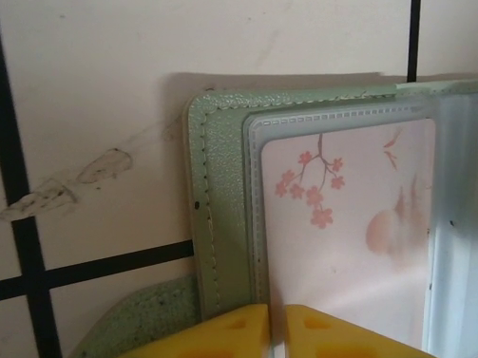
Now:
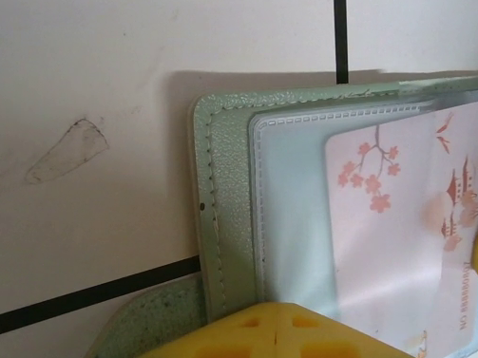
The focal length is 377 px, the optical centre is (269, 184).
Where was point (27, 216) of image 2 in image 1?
[159, 168]
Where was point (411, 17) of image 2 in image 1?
[470, 24]
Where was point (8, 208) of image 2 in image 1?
[146, 159]
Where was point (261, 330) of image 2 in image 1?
on the gripper
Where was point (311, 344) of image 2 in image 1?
on the gripper
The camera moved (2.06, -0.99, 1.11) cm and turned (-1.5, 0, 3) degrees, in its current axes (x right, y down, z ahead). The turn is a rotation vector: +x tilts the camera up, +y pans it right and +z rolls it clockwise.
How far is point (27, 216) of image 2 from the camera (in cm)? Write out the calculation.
Same point in image 1: (159, 168)
Lens distortion: small
Without the rotation = (159, 168) rotated by (1.5, 0, -3) degrees = (158, 164)
Shift in x = 158 - 27 = 131 px
Pixels from centre = 158 - 269 = -111 px
Depth = (focal length * move right - pixels from centre * move ahead) / shift = (377 * 2.06 - (-111) * 1.11) / 131 = (776.62 - (-123.21)) / 131 = 899.83 / 131 = 6.9 cm
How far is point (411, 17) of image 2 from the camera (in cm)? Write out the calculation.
Same point in image 1: (470, 24)
Lens distortion: small
Without the rotation = (470, 24) rotated by (1.5, 0, -3) degrees = (463, 2)
Shift in x = 463 - 411 = 52 px
Pixels from centre = 463 - 269 = 194 px
Depth = (focal length * move right - pixels from centre * move ahead) / shift = (377 * 2.06 - 194 * 1.11) / 52 = (776.62 - 215.34) / 52 = 561.28 / 52 = 10.8 cm
